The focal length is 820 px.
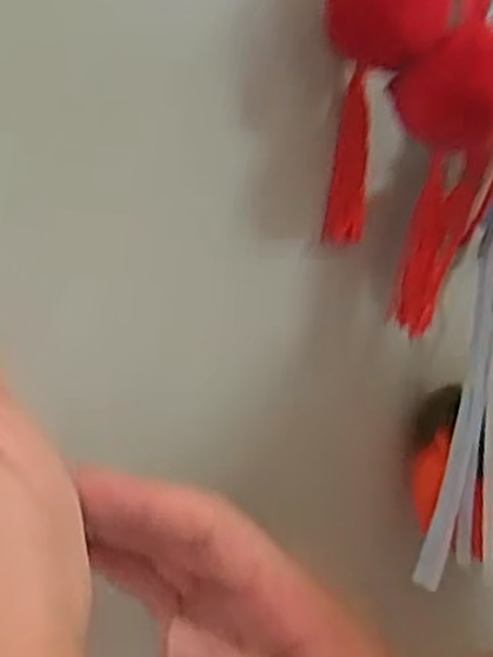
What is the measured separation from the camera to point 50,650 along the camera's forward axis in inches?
9.34

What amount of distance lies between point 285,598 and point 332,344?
17.2 centimetres

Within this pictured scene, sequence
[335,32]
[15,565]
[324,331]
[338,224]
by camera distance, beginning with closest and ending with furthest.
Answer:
[15,565] < [335,32] < [338,224] < [324,331]

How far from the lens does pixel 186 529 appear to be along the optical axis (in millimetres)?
282

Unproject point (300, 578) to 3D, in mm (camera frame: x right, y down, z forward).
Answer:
(18, 82, 286)

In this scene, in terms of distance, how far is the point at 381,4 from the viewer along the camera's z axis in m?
0.317

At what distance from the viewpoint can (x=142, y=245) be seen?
0.387m

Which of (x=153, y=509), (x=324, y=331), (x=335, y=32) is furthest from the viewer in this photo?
(x=324, y=331)

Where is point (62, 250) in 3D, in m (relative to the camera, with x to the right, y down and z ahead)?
(-0.086, -0.037, 0.383)

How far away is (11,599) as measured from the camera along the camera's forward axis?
0.239 m

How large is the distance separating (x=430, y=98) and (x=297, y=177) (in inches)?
3.11

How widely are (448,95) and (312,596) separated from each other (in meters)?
0.191

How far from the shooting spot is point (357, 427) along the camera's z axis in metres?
0.450

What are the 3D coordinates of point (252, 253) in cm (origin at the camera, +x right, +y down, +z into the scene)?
(0.3, -3.6, 39.7)

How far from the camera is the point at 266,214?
385 mm

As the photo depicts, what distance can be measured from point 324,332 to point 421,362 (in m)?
0.055

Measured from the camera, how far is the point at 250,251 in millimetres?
397

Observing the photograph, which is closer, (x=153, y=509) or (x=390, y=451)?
(x=153, y=509)

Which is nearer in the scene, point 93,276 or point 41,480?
point 41,480

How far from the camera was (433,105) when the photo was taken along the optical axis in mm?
320

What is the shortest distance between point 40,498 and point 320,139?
0.672ft

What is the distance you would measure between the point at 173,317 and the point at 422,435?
153 mm

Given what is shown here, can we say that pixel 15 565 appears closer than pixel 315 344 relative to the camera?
Yes
